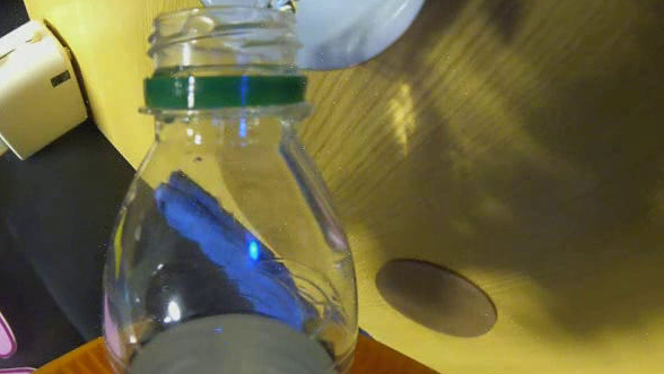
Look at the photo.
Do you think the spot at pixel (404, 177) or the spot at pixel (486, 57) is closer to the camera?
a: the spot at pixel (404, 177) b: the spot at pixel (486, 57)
b: the spot at pixel (486, 57)
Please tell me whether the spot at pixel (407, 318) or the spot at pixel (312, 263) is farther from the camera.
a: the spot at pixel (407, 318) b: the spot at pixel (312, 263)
a: the spot at pixel (407, 318)
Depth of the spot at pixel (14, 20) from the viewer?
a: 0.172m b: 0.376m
b: 0.376m
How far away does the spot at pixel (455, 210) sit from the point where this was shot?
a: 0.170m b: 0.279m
a: 0.170m
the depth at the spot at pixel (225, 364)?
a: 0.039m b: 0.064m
b: 0.064m
